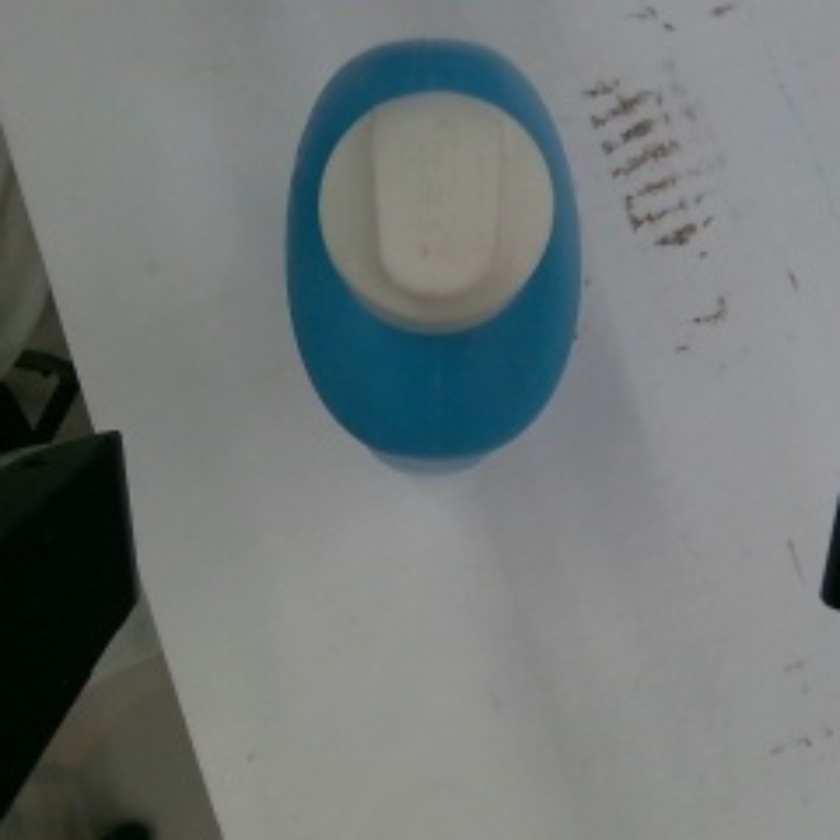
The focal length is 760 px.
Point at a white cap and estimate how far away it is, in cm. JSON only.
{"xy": [439, 187], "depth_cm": 9.8}
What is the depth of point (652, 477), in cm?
28.9
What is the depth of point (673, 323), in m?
0.293
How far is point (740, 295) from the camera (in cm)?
29.3
